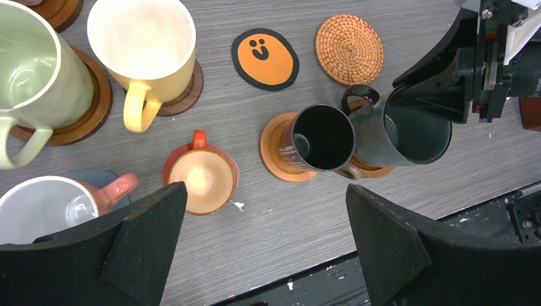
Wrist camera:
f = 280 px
(1) Left or right: which way must the jaws travel to line up with the wicker coaster at pixel <348, 43>?
Solution: right
(2) What is the separation between the fingertips and the orange-faced coaster at pixel <265, 60>? (in meters) Leave out the unit.
Solution: 0.249
(3) Tell me if the yellow cup is further right than the fingers.
Solution: No
(4) Please tell me the depth of the orange coaster at pixel <281, 169> as seen from the camera. (in meters) Leave out the unit.
Solution: 0.341
(5) Which way should I jog the tool to line it up with the brown wooden coaster at pixel <70, 134>, left or right?
Solution: left
(6) I need to line up with the orange coaster at pixel <281, 169>. How far sideways? (in meters) Leave out the unit. Use signs: + is right.
Solution: 0.017
(7) Is the gripper going to be short of the brown wooden coaster at pixel <70, 134> even after moving 0.3 m in the direction it points?
Solution: No
